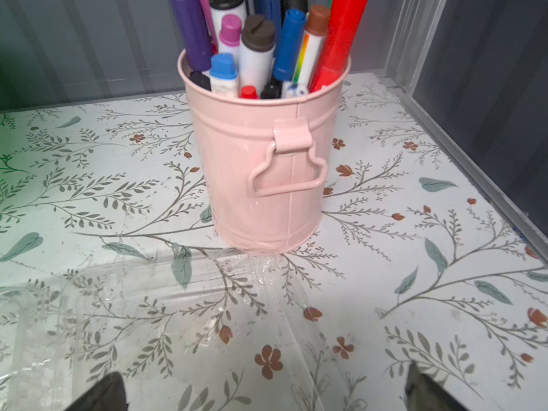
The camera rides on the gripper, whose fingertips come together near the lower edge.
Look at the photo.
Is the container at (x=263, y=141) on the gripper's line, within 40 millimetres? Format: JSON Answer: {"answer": false}
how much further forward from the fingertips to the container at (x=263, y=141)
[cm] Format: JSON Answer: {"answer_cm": 9.7}
